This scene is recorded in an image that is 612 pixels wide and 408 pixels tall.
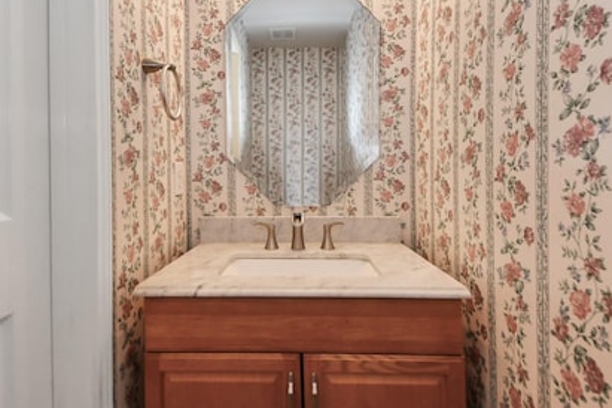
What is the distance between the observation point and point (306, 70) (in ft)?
4.19

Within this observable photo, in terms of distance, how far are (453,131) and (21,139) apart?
1.04 metres

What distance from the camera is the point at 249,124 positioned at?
4.27 feet

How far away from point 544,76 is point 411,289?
0.50 meters

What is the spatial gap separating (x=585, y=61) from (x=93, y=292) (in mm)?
983

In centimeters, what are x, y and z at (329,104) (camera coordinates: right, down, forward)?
(8, -37, 130)

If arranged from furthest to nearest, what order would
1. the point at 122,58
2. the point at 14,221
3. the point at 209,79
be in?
the point at 209,79
the point at 122,58
the point at 14,221

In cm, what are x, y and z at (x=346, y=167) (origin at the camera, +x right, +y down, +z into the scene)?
(14, -14, 133)

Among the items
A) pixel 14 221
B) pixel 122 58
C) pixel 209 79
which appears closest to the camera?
pixel 14 221

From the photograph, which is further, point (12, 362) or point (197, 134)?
point (197, 134)

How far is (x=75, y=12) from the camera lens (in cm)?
67

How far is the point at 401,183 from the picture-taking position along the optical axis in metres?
1.35

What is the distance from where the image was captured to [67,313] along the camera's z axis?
71 centimetres

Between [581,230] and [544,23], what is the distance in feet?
1.26

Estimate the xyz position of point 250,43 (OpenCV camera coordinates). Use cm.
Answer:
(-21, -59, 127)

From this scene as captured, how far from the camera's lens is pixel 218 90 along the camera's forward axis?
4.26ft

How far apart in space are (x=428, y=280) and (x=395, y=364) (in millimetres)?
200

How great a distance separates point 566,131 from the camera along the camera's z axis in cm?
64

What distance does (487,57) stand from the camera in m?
0.86

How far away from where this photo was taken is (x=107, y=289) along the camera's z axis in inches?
29.4

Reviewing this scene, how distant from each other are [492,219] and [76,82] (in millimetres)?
957

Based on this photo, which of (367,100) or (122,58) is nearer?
(122,58)

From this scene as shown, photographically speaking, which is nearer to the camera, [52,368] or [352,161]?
[52,368]
